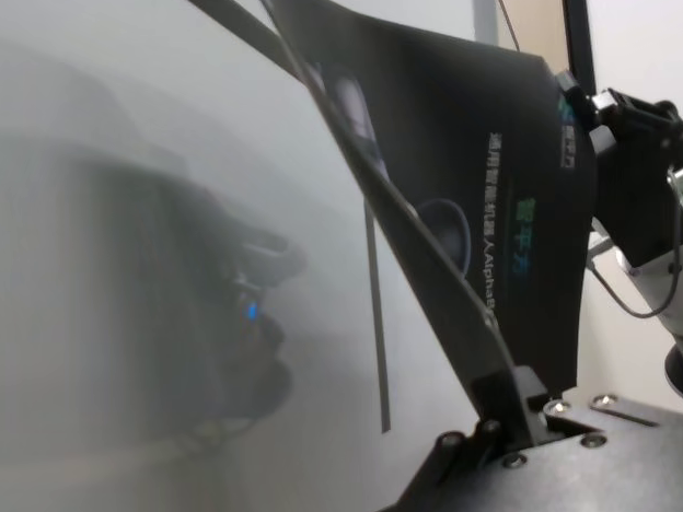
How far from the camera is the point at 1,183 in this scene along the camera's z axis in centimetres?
19.8

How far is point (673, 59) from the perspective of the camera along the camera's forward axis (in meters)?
1.67

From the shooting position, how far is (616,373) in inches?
66.60

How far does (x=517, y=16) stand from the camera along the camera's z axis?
1826 millimetres

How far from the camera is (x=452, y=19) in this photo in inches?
69.81

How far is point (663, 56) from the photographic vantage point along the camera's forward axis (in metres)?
1.69

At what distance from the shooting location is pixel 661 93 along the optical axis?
169.2cm

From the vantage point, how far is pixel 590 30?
1.83m
